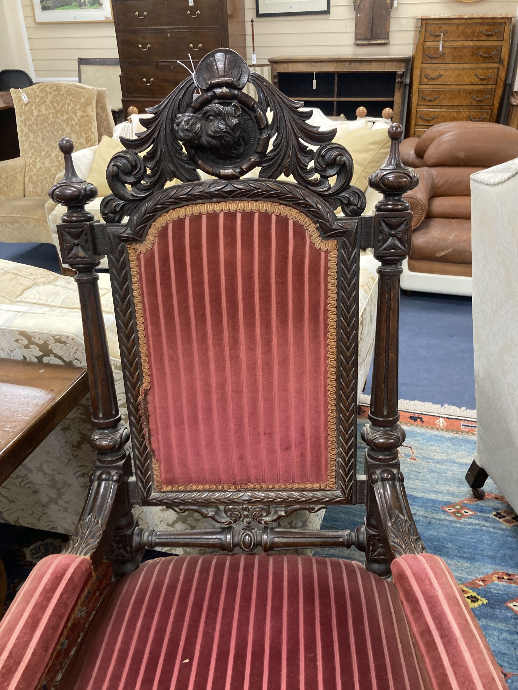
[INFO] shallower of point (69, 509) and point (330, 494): Point (330, 494).
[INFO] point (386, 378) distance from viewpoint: 1.55 metres.
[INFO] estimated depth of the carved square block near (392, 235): 1.43 metres.
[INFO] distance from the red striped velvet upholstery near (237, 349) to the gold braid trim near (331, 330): 0.18 metres.
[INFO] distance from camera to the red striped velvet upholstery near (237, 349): 1.52 metres.
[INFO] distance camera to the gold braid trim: 1.50 metres.
